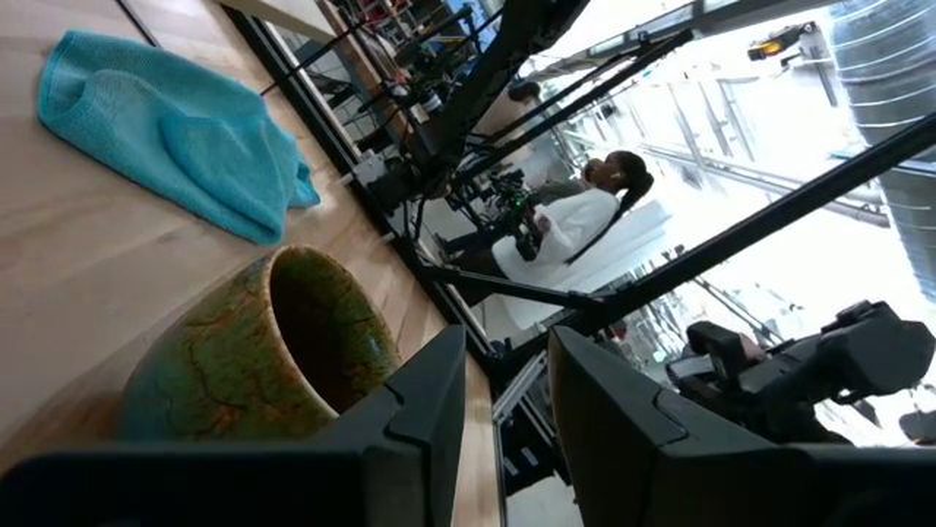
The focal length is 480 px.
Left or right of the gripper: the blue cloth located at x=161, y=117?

Left, that's it.

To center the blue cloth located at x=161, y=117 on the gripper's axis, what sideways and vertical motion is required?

You'd move 24.6 centimeters to the left and 4.0 centimeters up.

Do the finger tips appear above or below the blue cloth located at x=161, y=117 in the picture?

The finger tips appear below the blue cloth located at x=161, y=117 in the picture.

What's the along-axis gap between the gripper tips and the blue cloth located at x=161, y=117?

27.5 centimeters along the approach axis.

